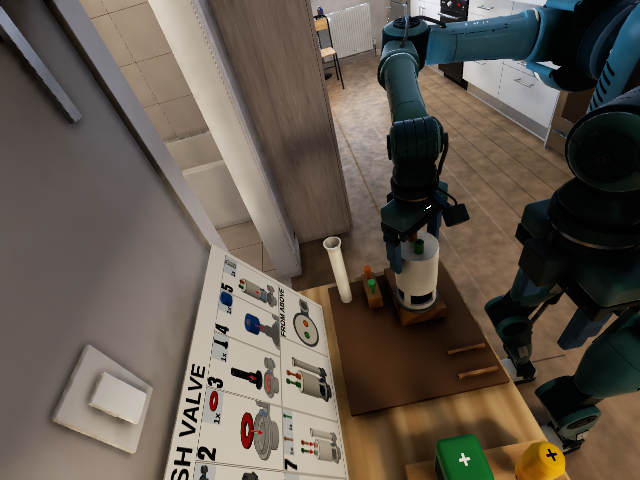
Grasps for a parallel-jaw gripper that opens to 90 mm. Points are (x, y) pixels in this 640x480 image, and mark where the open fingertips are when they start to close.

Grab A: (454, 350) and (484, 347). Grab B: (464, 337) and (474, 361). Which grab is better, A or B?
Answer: B

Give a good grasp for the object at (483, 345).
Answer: [[463, 335], [475, 362]]

